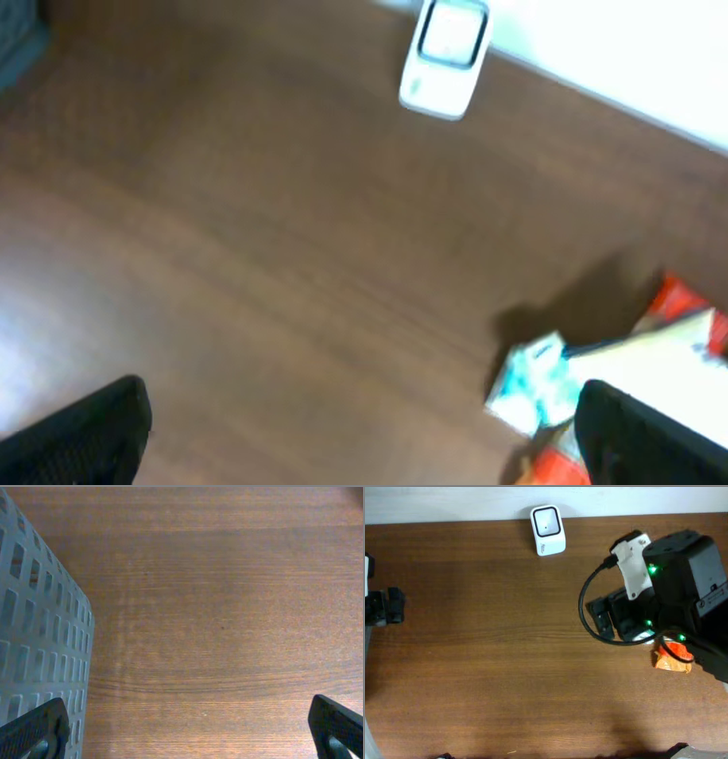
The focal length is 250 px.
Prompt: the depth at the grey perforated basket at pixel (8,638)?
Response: 174 mm.

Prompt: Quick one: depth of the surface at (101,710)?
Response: 364 mm.

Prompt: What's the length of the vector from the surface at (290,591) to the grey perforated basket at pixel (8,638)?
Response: 368 mm.

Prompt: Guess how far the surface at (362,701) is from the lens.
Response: 338 mm.

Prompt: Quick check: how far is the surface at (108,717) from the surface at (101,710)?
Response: 14 mm.

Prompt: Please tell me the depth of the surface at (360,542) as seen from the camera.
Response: 398 mm.

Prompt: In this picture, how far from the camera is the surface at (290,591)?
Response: 387 mm.

